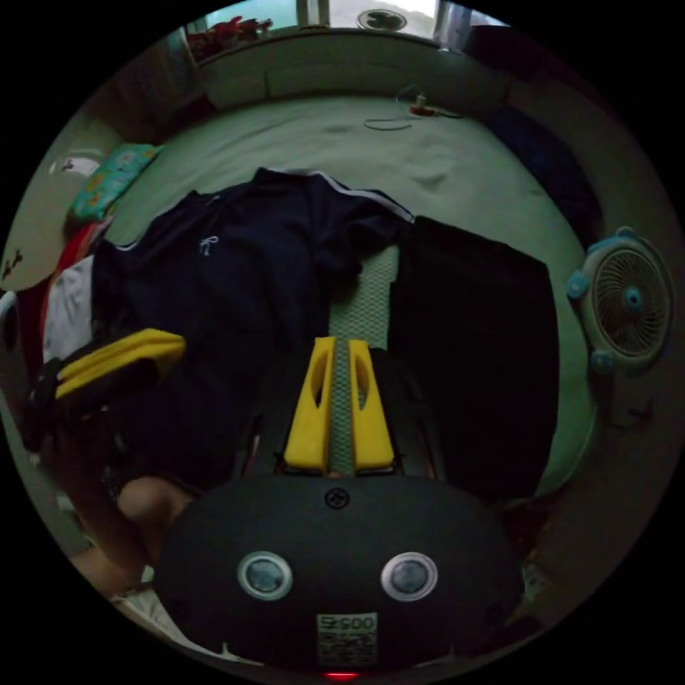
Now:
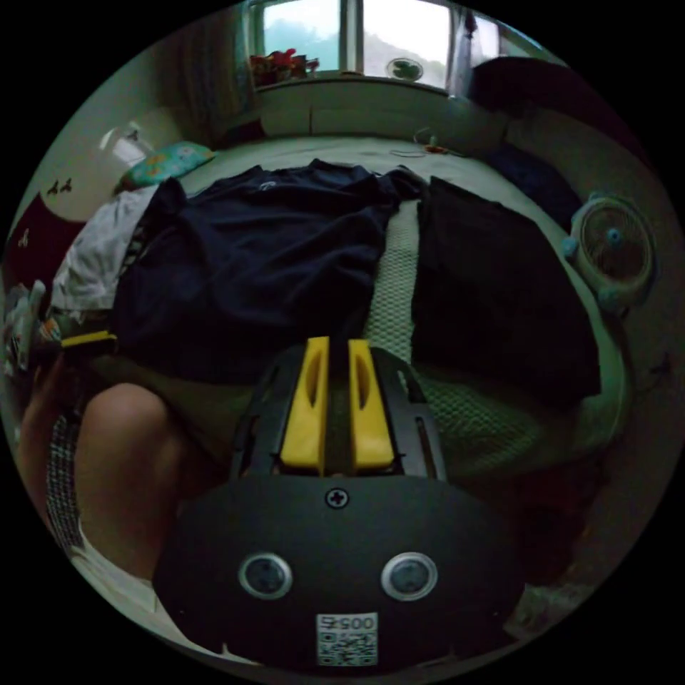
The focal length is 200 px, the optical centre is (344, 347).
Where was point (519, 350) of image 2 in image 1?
[460, 481]
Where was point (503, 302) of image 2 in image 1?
[457, 451]
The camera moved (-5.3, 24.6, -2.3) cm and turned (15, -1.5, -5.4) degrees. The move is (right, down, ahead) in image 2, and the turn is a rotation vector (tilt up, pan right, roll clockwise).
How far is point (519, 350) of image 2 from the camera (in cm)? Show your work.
Match in image 1: (460, 481)
Lens distortion: too large to triangulate
Estimated depth ≈ 17.7 cm
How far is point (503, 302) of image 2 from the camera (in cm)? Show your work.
Match in image 1: (457, 451)
Lens distortion: too large to triangulate
Estimated depth ≈ 18.7 cm
